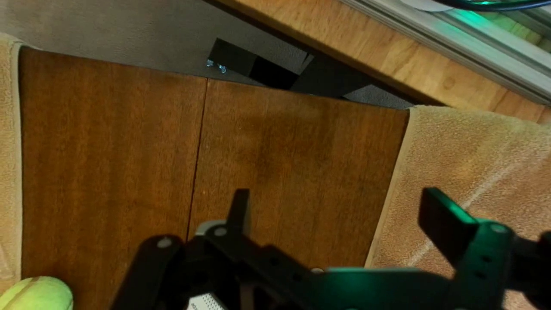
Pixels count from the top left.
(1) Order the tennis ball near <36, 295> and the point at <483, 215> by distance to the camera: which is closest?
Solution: The tennis ball near <36, 295>.
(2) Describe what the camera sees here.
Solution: The camera looks down on a brown wooden surface with a seam across it and tan cloths on the left and right. Black gripper parts reach in from the bottom, and a yellow-green ball sits in the lower left corner. At the top are a grey floor, a lighter wooden edge and some metal rails.
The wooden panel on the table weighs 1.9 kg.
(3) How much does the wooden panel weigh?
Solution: The wooden panel weighs 1.9 kg.
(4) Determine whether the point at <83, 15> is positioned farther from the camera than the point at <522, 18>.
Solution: Yes.
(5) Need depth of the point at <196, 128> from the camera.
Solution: 0.338 metres.
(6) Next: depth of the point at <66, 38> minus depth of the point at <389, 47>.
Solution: 0.718 metres.
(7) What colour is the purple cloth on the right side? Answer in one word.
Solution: Tan
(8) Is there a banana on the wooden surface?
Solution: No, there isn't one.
